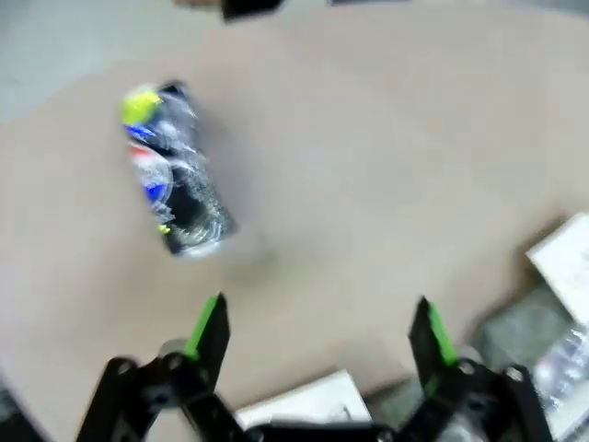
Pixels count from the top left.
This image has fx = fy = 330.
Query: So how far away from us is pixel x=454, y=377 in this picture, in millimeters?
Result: roughly 87 millimeters
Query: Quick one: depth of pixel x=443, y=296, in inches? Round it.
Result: roughly 12 inches
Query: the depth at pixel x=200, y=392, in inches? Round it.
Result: roughly 3 inches
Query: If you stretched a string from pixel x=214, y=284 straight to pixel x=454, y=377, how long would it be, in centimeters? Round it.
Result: roughly 17 centimeters
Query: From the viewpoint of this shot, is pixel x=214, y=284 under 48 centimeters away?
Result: yes
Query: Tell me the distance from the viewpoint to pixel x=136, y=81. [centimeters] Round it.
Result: roughly 21 centimeters
